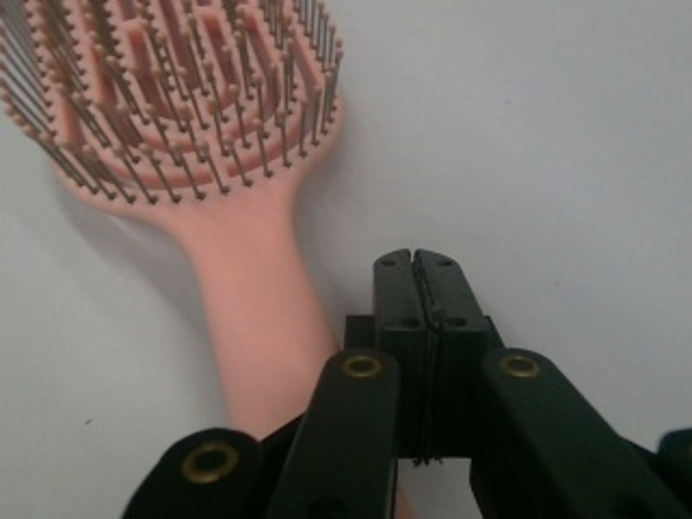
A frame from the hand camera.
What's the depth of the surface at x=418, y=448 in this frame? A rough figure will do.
8 cm.

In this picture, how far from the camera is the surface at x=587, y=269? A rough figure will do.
12 cm.

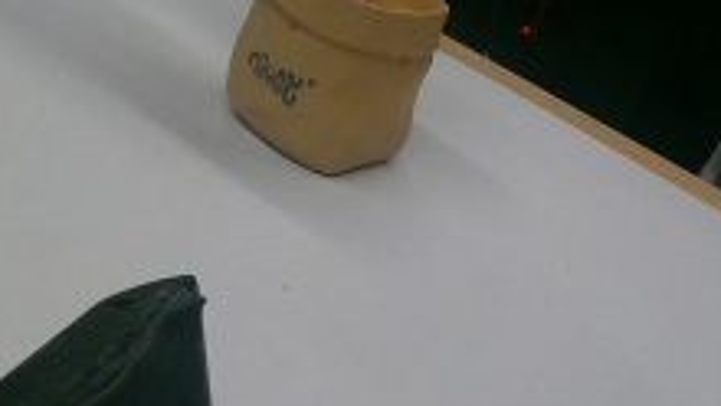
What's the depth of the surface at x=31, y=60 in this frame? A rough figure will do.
33 cm.

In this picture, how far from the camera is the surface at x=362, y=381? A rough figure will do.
21 cm.

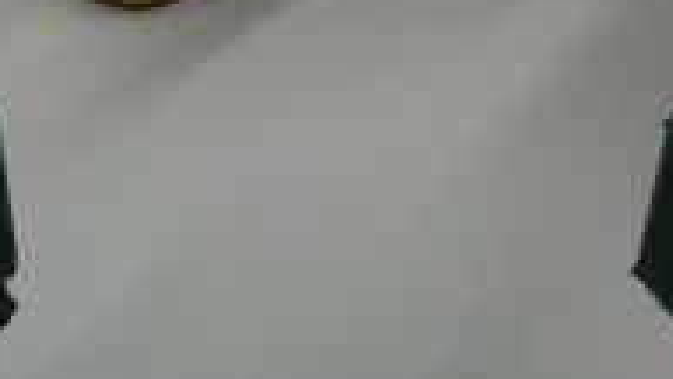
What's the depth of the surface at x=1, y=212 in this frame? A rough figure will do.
9 cm.

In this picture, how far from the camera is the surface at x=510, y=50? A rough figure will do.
25 cm.

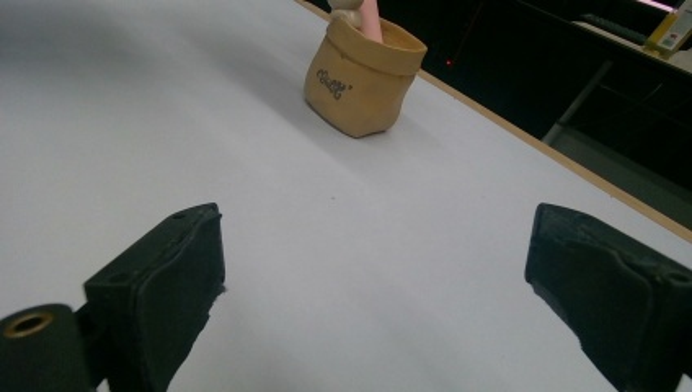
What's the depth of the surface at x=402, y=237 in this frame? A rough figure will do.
22 cm.

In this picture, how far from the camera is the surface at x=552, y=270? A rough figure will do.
9 cm.

